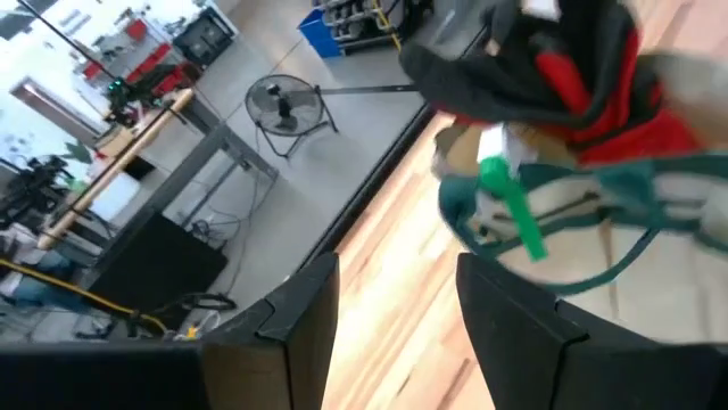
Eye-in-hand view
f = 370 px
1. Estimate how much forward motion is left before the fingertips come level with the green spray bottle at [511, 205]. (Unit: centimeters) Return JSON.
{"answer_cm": 10.3}
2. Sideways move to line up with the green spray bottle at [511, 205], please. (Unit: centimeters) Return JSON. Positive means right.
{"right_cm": 7.2}
